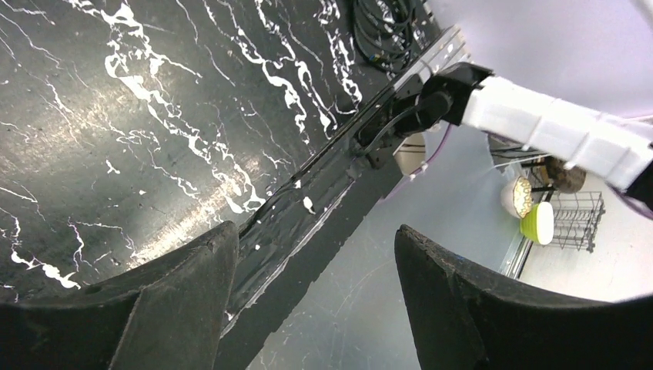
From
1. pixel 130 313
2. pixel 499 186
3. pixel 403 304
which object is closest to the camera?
pixel 130 313

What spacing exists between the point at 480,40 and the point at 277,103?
0.49 metres

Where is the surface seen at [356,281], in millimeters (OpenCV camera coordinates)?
(53, 139, 496)

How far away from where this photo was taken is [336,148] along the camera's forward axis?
1.587 feet

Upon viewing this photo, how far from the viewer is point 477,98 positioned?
41.6 cm

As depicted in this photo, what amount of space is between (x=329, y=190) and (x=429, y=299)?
0.37 metres

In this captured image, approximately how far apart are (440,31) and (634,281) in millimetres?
2348

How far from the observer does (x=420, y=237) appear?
0.12 meters

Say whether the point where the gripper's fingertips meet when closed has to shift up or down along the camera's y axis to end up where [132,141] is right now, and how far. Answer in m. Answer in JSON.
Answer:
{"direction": "up", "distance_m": 0.064}

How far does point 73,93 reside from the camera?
0.976 ft

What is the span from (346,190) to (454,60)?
1.311 ft

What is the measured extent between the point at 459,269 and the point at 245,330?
352 millimetres

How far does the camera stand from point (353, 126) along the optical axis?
506 mm

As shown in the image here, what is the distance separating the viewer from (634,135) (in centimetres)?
34.2

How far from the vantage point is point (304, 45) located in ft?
1.49

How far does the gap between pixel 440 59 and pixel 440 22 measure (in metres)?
0.11

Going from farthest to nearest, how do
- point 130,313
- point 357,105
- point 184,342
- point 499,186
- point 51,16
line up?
point 499,186
point 357,105
point 51,16
point 184,342
point 130,313

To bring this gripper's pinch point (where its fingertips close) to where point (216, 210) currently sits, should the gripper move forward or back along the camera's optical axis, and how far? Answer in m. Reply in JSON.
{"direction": "forward", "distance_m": 0.224}

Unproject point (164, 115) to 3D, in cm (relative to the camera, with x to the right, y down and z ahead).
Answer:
(-16.2, -7.6, 34.4)

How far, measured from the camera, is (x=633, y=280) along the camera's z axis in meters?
2.04

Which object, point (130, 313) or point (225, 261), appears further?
point (225, 261)

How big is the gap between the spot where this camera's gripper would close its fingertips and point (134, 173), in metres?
0.25

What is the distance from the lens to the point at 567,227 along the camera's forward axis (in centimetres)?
245.9

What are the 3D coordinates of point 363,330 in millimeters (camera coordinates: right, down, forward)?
(66, 215, 503)

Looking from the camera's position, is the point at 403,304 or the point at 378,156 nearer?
the point at 378,156

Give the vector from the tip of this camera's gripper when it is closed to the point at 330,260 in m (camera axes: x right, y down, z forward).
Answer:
(0.017, 0.083, 0.318)
